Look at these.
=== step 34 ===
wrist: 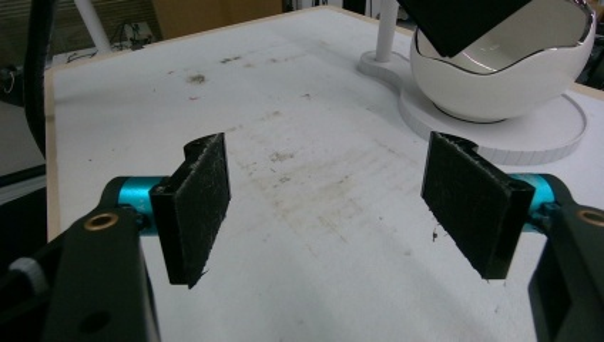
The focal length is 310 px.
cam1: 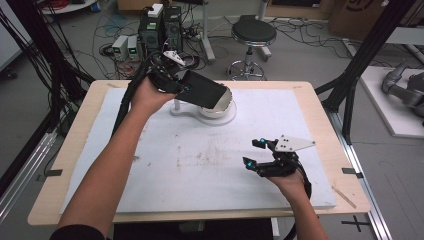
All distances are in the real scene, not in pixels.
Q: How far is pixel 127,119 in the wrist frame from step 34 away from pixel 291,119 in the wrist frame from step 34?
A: approximately 18.3cm
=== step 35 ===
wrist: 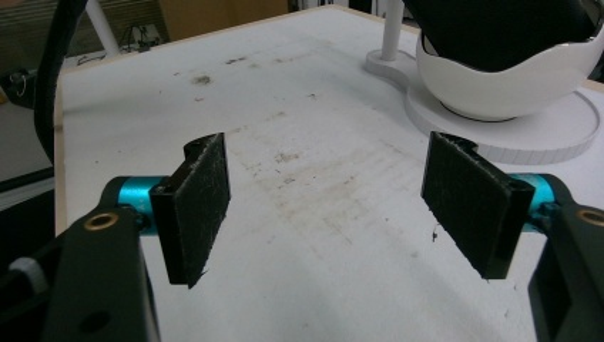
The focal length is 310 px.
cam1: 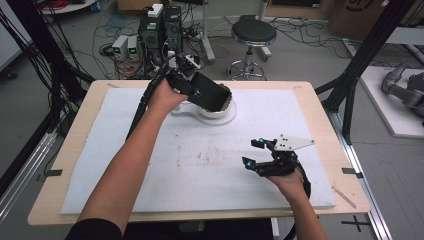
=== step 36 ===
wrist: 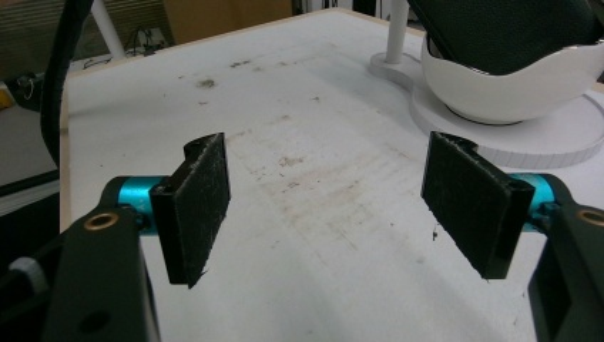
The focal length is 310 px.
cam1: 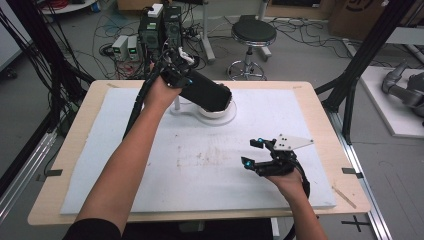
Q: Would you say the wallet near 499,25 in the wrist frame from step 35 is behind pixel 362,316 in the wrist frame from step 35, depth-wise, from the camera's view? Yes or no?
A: yes
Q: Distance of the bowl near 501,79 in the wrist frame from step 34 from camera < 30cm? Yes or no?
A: yes
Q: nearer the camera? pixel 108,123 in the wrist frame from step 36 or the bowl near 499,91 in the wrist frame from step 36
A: the bowl near 499,91 in the wrist frame from step 36
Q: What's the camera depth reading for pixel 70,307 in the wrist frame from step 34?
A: approximately 4.9cm
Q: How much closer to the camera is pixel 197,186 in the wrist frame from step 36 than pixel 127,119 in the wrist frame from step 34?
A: 25.6cm
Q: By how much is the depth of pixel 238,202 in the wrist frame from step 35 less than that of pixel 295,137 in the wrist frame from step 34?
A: 6.2cm
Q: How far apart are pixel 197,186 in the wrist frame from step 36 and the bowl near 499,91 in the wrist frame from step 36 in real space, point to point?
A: approximately 24.0cm
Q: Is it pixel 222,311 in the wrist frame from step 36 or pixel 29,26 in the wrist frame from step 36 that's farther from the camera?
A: pixel 29,26 in the wrist frame from step 36
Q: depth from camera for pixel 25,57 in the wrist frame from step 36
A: approximately 183.0cm
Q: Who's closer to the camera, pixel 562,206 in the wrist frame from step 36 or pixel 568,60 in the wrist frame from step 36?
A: pixel 562,206 in the wrist frame from step 36
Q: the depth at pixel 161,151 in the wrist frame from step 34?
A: approximately 29.4cm
